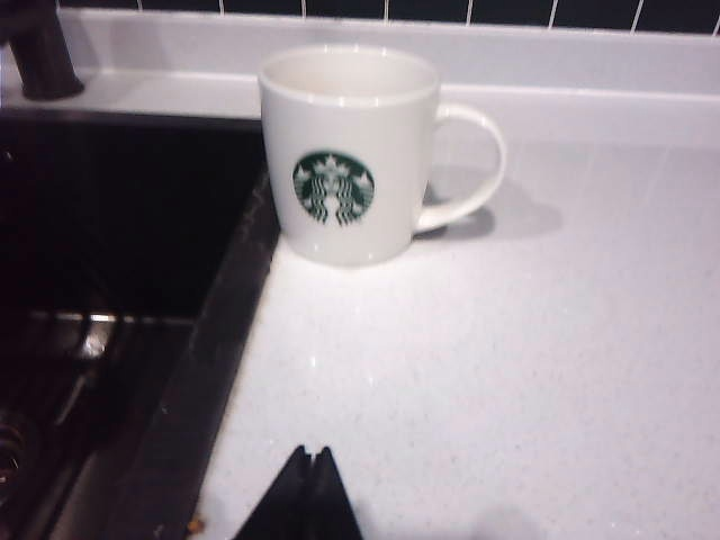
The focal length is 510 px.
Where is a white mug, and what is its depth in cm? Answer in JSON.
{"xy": [351, 158], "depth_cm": 22.9}
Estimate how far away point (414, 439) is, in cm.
19.0
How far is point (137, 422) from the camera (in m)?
0.420
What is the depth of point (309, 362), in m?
0.218
